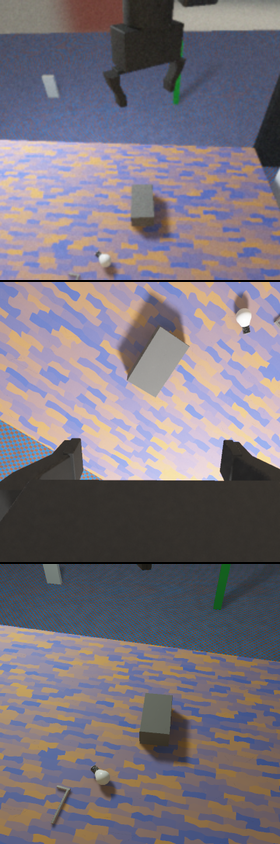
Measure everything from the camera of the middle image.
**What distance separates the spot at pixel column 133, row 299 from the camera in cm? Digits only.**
42.1

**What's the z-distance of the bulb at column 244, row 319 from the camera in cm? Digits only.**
41.2

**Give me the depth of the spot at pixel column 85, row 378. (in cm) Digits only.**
46.7

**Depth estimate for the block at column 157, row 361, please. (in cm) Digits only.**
42.0

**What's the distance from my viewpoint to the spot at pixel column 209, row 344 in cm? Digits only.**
44.7

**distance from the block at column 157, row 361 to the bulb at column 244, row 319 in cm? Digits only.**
14.7

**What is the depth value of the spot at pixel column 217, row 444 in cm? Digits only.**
51.8

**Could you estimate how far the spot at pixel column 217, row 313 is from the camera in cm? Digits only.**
42.9

